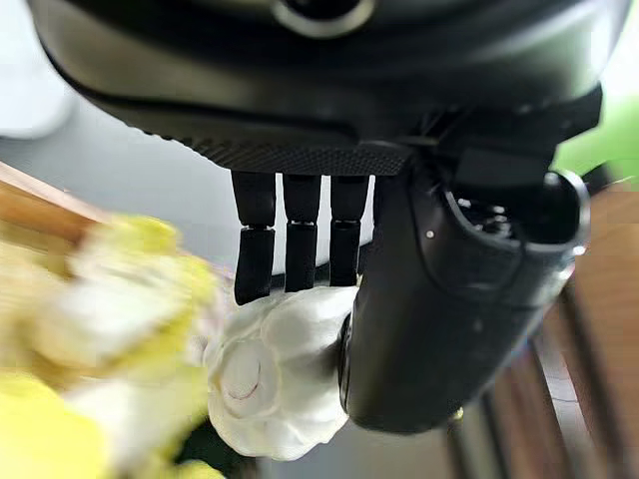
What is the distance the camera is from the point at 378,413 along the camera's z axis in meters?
0.079

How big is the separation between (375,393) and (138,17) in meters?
0.083

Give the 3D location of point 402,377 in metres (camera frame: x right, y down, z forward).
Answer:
(0.015, 0.028, 0.067)

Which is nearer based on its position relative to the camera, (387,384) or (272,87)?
(272,87)

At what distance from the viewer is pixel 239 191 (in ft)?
0.438

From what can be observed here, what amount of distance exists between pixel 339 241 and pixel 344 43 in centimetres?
12.6

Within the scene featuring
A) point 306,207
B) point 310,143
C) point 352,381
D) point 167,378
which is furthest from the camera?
point 167,378

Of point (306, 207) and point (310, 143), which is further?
point (306, 207)

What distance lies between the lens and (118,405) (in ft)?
0.812

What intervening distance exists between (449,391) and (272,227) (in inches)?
4.37

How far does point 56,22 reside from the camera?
43 millimetres

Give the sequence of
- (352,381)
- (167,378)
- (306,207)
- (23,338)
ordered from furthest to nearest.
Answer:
(167,378) → (23,338) → (306,207) → (352,381)

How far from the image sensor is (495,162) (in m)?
0.049

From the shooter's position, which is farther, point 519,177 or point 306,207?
point 306,207

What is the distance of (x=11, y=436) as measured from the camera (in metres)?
0.158

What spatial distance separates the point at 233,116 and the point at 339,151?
0.031m

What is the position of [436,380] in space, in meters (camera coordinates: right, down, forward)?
(0.022, 0.028, 0.065)

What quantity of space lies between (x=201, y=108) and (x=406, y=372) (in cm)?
6.5

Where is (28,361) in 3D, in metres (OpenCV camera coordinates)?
(-0.242, 0.087, 0.237)

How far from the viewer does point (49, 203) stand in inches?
9.78

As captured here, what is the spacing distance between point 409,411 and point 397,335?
0.088 feet

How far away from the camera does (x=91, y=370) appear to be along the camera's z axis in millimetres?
253

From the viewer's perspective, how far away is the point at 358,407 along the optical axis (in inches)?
3.25
